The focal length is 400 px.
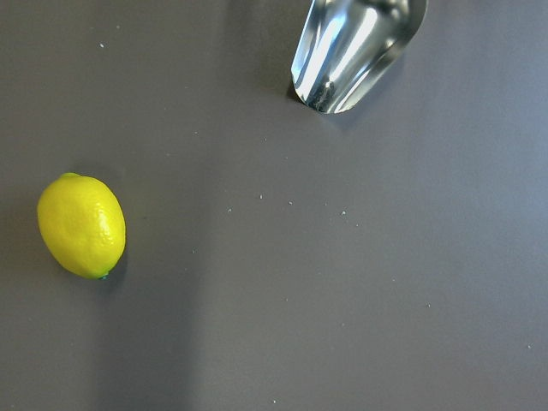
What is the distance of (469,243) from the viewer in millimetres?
393

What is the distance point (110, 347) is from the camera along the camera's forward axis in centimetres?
36.6

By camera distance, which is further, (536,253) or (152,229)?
(536,253)

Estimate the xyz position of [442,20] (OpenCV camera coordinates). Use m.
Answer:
(0.169, -0.186, 0.400)

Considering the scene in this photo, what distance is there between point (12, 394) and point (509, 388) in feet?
1.552

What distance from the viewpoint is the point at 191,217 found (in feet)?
1.235

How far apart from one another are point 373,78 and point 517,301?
263 millimetres

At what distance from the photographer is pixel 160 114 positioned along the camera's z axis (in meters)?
0.379

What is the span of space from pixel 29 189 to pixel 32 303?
10.5 cm

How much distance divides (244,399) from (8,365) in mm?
219

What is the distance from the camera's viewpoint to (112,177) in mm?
373

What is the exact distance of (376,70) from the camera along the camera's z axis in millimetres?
371

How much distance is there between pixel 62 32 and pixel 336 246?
1.088 feet

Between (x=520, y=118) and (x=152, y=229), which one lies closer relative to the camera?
(x=152, y=229)

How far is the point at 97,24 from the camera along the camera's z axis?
0.378 m

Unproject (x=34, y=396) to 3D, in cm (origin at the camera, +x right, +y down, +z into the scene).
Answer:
(-22.0, 17.5, 36.0)

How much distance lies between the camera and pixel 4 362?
0.359 metres

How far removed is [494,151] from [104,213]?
373mm

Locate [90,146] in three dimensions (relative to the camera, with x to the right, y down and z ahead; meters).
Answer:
(-0.174, -0.054, 0.373)

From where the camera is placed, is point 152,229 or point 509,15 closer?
point 152,229

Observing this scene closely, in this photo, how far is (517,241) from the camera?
397 mm
